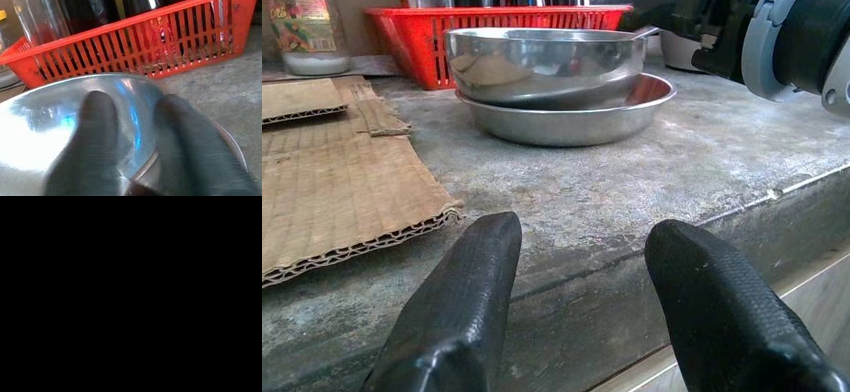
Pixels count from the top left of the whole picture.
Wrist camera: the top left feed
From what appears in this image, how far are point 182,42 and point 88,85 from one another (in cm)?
15.5

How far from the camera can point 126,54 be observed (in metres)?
0.32

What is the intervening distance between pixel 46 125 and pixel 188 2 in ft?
0.60

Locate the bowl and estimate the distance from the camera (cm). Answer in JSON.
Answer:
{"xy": [1, 188], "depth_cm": 17.9}

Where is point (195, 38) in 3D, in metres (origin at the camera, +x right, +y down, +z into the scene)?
(0.071, -0.066, 0.327)

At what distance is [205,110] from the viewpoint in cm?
25.9

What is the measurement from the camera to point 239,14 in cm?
31.0

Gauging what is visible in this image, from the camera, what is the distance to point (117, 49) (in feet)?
1.03

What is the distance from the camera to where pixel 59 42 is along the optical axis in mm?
292

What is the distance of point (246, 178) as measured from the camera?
6.7 centimetres

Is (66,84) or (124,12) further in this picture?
(124,12)

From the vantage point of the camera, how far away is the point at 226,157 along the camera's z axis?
7.0 centimetres

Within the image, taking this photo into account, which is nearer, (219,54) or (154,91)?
(154,91)

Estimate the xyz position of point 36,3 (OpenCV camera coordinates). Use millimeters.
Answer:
(-105, -104, 312)

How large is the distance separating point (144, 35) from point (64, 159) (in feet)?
0.83

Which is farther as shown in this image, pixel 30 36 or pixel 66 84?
pixel 30 36

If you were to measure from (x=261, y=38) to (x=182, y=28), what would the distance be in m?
0.13

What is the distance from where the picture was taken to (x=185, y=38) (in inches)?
12.72
